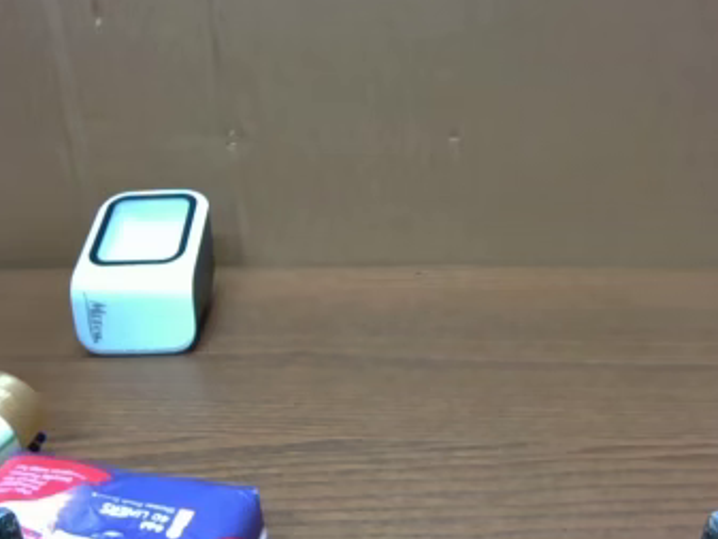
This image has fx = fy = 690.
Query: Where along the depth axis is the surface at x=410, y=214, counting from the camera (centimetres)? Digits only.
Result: 62.8
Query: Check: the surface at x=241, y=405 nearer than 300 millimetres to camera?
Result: No.
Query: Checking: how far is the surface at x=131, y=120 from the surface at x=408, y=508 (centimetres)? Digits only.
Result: 43.2
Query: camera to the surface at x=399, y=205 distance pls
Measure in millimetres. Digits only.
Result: 625
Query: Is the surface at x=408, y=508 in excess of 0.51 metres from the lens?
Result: No.
